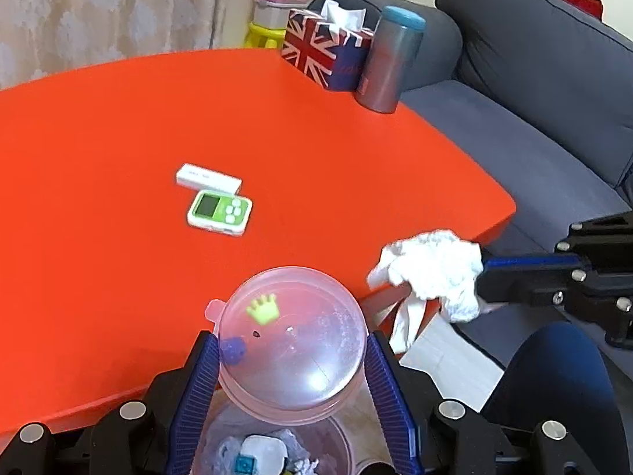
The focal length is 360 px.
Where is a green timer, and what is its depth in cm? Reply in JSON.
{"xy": [218, 212], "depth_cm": 28.0}
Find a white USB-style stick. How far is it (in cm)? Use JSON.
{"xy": [195, 178], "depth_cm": 30.1}
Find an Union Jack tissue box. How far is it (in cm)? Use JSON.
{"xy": [331, 55], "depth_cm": 47.0}
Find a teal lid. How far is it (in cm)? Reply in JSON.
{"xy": [396, 15], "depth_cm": 38.4}
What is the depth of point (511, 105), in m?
0.86
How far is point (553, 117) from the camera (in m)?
0.79
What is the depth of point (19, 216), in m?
0.24
